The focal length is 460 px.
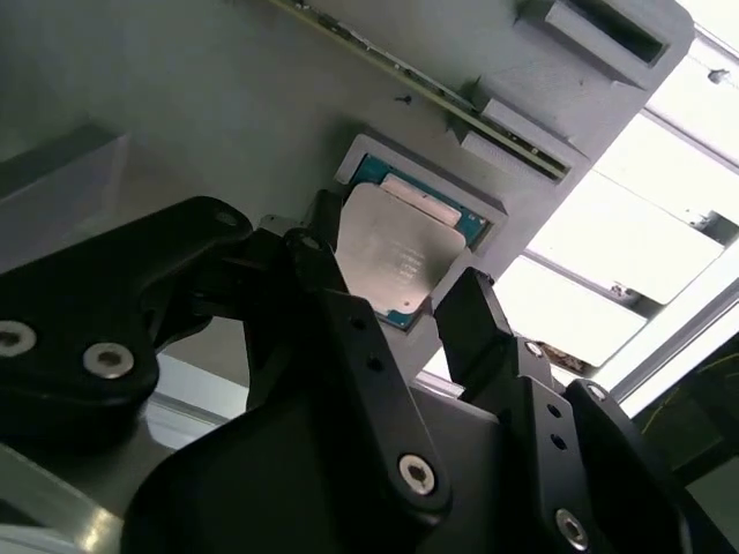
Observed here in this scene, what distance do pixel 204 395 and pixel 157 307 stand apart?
16.2 centimetres

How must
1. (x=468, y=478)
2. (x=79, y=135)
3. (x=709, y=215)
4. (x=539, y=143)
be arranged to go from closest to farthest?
(x=468, y=478) < (x=539, y=143) < (x=79, y=135) < (x=709, y=215)

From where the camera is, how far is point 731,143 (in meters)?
0.155

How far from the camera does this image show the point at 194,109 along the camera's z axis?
5.91 inches

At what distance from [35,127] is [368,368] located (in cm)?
15.4

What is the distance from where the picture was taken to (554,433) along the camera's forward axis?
87mm

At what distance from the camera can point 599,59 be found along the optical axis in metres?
0.117

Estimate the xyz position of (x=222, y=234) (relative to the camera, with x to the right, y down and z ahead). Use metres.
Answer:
(-0.032, -0.008, 0.099)

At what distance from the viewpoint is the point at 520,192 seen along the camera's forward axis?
158mm

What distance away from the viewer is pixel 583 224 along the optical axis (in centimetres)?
17.2

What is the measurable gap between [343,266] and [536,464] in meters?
0.099

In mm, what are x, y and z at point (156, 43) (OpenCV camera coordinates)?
(-66, -71, 140)

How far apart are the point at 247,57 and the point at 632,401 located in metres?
0.222

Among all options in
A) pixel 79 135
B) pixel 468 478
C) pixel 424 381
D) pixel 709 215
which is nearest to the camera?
pixel 468 478

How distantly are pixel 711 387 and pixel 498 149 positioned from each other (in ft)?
4.741

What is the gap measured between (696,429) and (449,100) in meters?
1.660

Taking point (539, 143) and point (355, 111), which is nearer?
point (539, 143)

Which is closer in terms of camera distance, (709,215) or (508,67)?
(508,67)

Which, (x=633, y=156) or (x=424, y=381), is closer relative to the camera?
(x=633, y=156)

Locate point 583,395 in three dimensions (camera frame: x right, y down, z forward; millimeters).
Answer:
(52, 29, 110)

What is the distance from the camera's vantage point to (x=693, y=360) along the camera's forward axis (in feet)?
0.662

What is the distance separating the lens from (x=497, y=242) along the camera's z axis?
6.63 inches

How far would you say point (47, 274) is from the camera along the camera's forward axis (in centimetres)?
7.0
